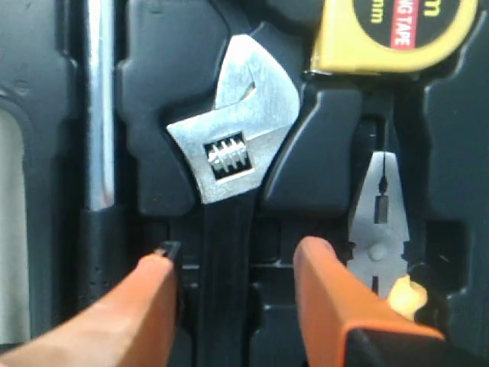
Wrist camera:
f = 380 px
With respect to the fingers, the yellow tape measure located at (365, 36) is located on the right.
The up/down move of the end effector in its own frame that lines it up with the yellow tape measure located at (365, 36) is 6.9 cm up.
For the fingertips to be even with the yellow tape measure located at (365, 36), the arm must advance 3.9 cm.
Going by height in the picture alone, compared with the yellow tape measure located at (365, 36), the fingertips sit lower.
